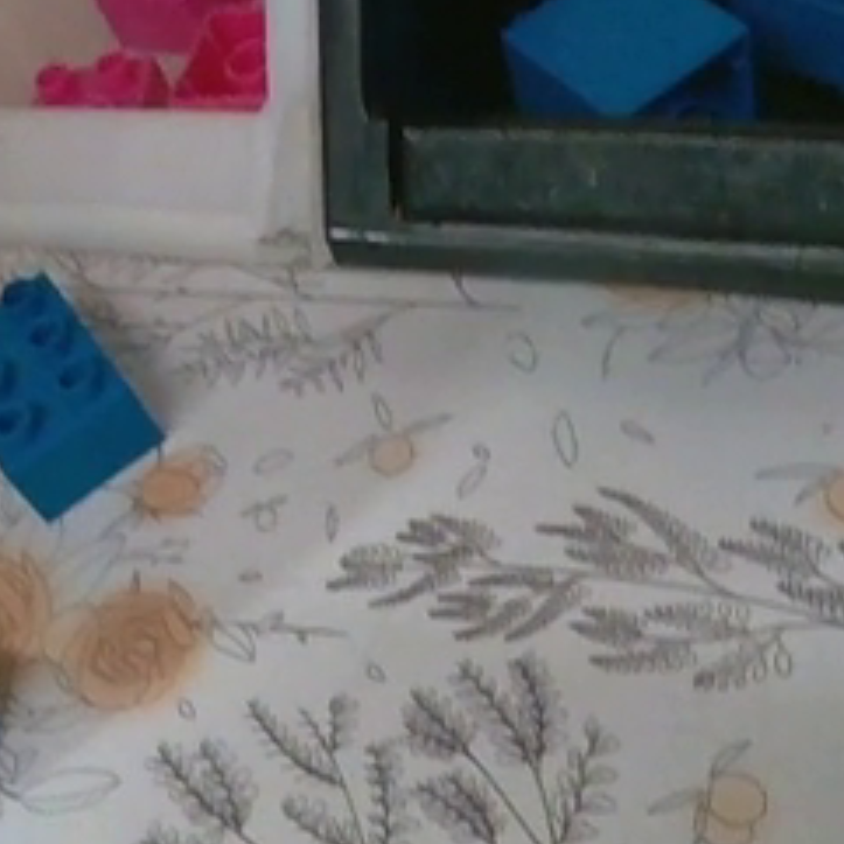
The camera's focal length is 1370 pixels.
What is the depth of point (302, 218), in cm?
26.6
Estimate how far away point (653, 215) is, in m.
0.240
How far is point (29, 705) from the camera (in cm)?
27.4
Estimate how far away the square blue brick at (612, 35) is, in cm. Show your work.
Actual size ≈ 4.7 cm
Edge pixels: (506, 35), (744, 35)
Apparent size = 744 - 506 = 238 px
Depth = focal length · actual size / apparent size = 1370 · 4.7 / 238 = 27.1 cm
